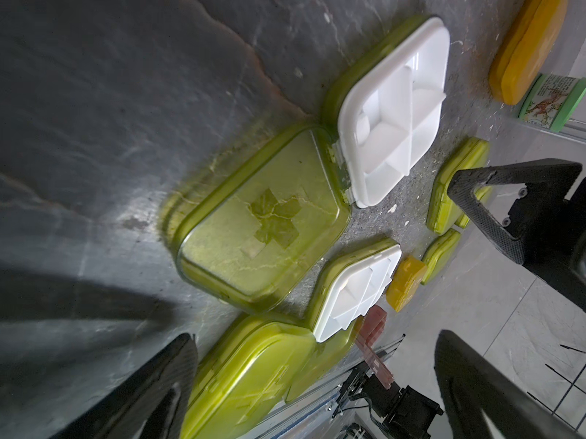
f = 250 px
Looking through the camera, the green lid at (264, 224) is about 10.4 centimeters away.
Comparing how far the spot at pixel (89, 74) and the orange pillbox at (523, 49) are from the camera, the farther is the orange pillbox at (523, 49).
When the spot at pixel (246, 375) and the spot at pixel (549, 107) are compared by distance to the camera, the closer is the spot at pixel (246, 375).
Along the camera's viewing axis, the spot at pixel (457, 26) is 12.5 centimeters out.
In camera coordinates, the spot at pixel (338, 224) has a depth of 14.1 centimeters.
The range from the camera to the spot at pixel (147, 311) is 9.2 centimeters.
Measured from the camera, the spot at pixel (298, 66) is 8.0 centimeters away.
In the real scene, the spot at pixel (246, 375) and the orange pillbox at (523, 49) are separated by 27.8 centimeters, point to point.
